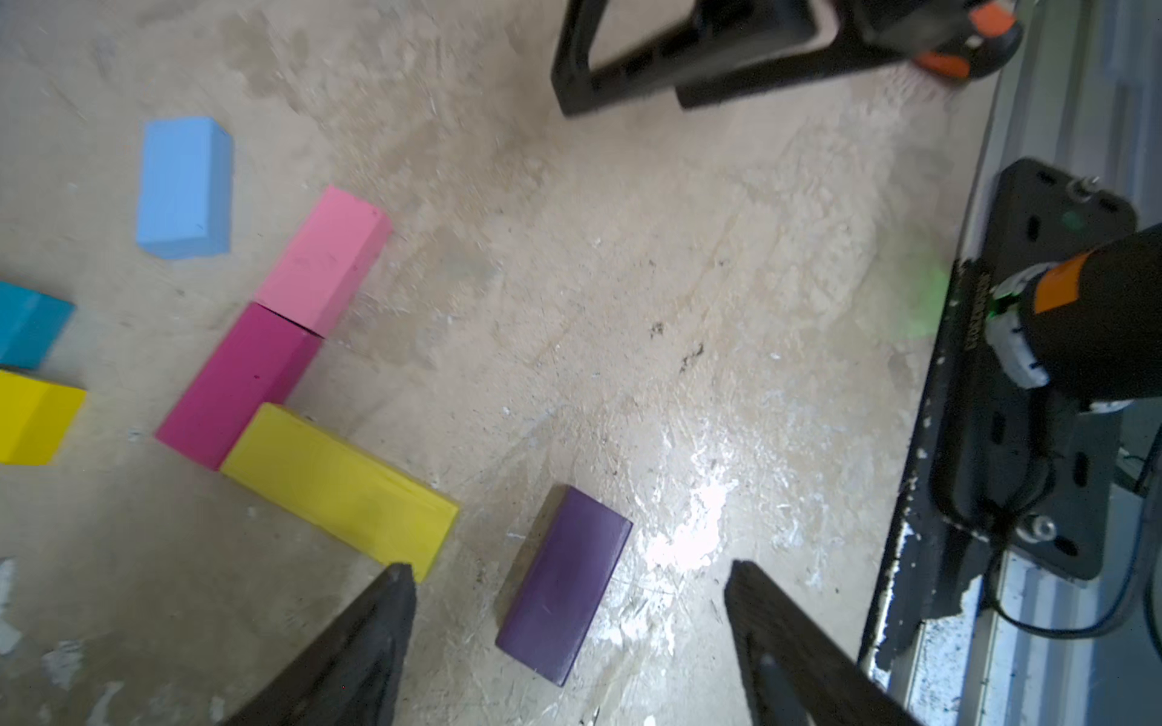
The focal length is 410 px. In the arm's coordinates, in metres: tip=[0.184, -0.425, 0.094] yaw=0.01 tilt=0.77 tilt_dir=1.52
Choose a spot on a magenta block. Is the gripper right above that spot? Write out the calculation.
Magenta block: at (239, 383)
Spot straight below the gripper: (567, 548)
Offset right in the picture ≈ -0.132 m
Offset up in the picture ≈ 0.059 m
Picture right, in the arm's axes = (cos(yaw), sin(yaw)) = (cos(0.01), sin(0.01)) = (1.000, 0.010)
Picture up, in the arm's axes = (-sin(yaw), cos(yaw)) = (-0.010, 1.000)
Move = offset right × picture right + offset up × picture up = -0.132 × (1.000, 0.010) + 0.059 × (-0.010, 1.000) = (-0.133, 0.058) m
Goal = tip + move = (0.184, -0.425) + (-0.133, 0.058) = (0.051, -0.367) m
Length of the move = √((-0.133)² + 0.058²) = 0.145 m
Lined up (within 0.02 m)? 0.145 ≥ 0.02, so no
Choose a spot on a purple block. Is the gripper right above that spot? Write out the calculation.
Purple block: at (563, 591)
Spot straight below the gripper: (567, 548)
Offset right in the picture ≈ -0.002 m
Offset up in the picture ≈ -0.015 m
Picture right, in the arm's axes = (cos(yaw), sin(yaw)) = (cos(0.01), sin(0.01)) = (1.000, 0.010)
Picture up, in the arm's axes = (-sin(yaw), cos(yaw)) = (-0.010, 1.000)
Move = offset right × picture right + offset up × picture up = -0.002 × (1.000, 0.010) + (-0.015) × (-0.010, 1.000) = (-0.002, -0.015) m
Goal = tip + move = (0.184, -0.425) + (-0.002, -0.015) = (0.182, -0.440) m
Length of the move = √((-0.002)² + (-0.015)²) = 0.015 m
Lined up (within 0.02 m)? 0.015 < 0.02, so yes
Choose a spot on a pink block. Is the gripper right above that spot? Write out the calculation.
Pink block: at (325, 259)
Spot straight below the gripper: (567, 548)
Offset right in the picture ≈ -0.108 m
Offset up in the picture ≈ 0.112 m
Picture right, in the arm's axes = (cos(yaw), sin(yaw)) = (cos(0.01), sin(0.01)) = (1.000, 0.010)
Picture up, in the arm's axes = (-sin(yaw), cos(yaw)) = (-0.010, 1.000)
Move = offset right × picture right + offset up × picture up = -0.108 × (1.000, 0.010) + 0.112 × (-0.010, 1.000) = (-0.109, 0.111) m
Goal = tip + move = (0.184, -0.425) + (-0.109, 0.111) = (0.075, -0.314) m
Length of the move = √((-0.109)² + 0.111²) = 0.156 m
Lined up (within 0.02 m)? 0.156 ≥ 0.02, so no
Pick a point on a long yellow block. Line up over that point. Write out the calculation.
Long yellow block: at (339, 483)
Spot straight below the gripper: (567, 548)
Offset right in the picture ≈ -0.089 m
Offset up in the picture ≈ 0.023 m
Picture right, in the arm's axes = (cos(yaw), sin(yaw)) = (cos(0.01), sin(0.01)) = (1.000, 0.010)
Picture up, in the arm's axes = (-sin(yaw), cos(yaw)) = (-0.010, 1.000)
Move = offset right × picture right + offset up × picture up = -0.089 × (1.000, 0.010) + 0.023 × (-0.010, 1.000) = (-0.089, 0.022) m
Goal = tip + move = (0.184, -0.425) + (-0.089, 0.022) = (0.095, -0.403) m
Length of the move = √((-0.089)² + 0.022²) = 0.092 m
Lined up before the move (within 0.02 m)? 0.092 ≥ 0.02, so no
